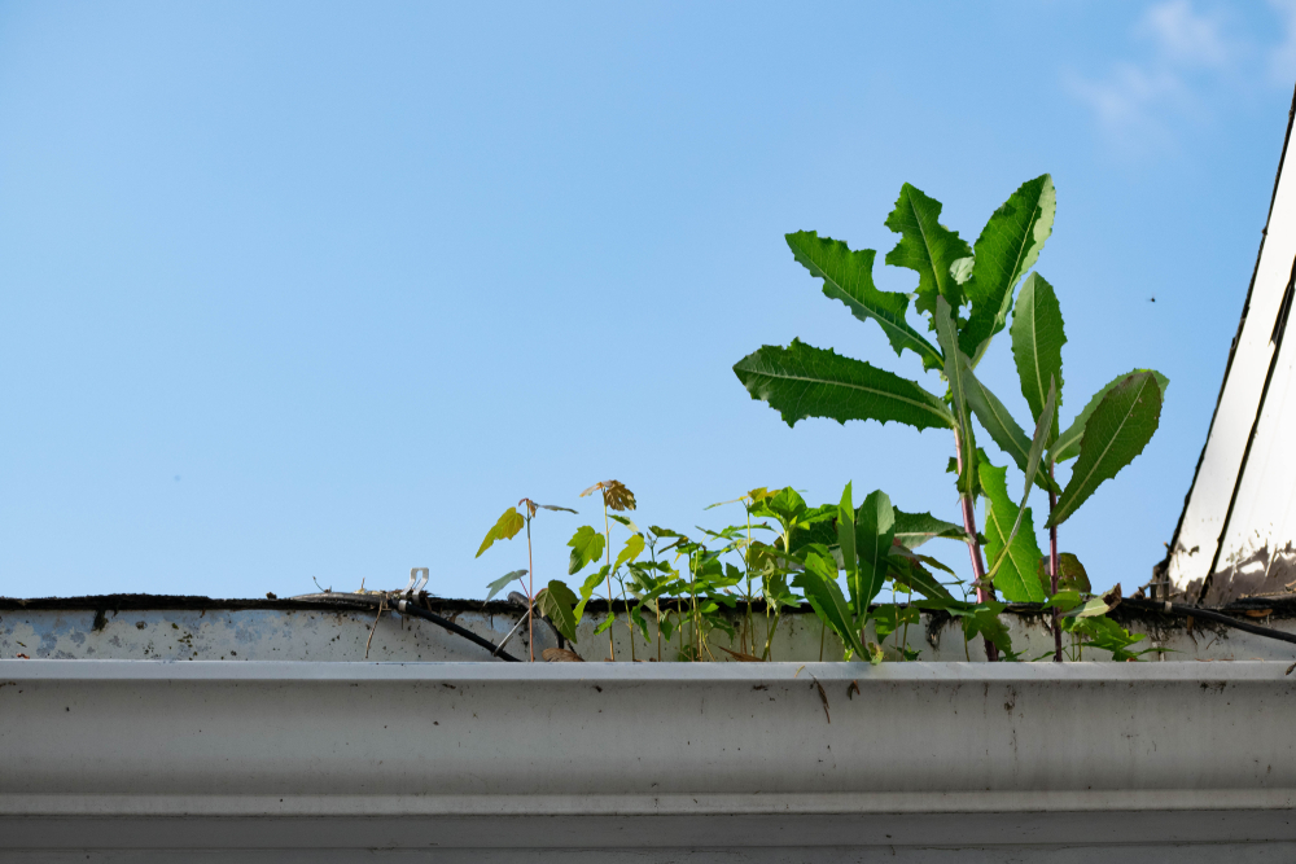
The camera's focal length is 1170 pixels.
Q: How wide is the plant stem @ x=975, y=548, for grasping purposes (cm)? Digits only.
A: 0.6
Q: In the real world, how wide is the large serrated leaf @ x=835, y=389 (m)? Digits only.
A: 0.041
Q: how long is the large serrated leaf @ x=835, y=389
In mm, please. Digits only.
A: 142
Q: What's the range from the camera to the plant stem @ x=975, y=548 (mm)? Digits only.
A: 723
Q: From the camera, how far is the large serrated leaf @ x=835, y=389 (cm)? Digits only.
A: 75.1
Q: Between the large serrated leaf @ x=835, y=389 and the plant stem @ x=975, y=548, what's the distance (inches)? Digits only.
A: 5.2
